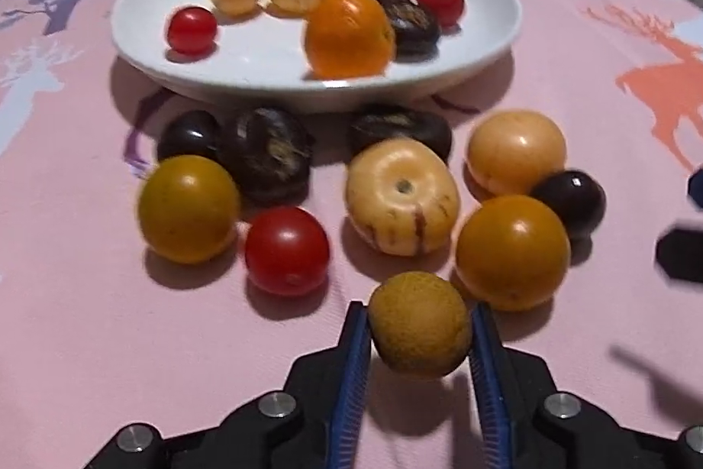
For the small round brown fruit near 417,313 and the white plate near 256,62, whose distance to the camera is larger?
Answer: The white plate.
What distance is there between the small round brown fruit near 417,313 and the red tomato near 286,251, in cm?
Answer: 5.3 cm.
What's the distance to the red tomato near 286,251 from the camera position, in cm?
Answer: 14.0 cm.
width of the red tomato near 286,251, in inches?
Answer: 1.1 in.
